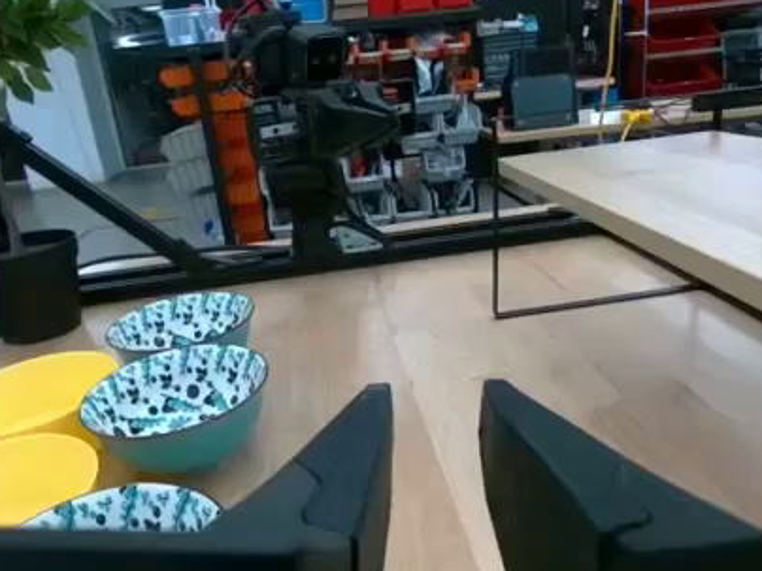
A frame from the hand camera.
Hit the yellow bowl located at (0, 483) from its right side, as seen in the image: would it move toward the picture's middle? No.
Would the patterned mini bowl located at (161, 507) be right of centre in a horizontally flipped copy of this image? Yes.
